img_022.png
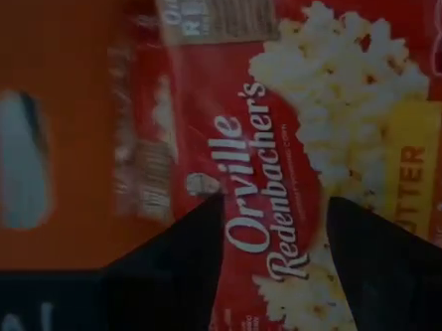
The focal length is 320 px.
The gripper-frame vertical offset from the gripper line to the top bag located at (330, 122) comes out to 3.1 cm up.
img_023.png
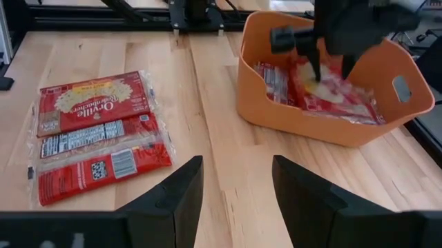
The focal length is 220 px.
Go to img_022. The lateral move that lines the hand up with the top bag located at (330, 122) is 1.4 cm to the right.
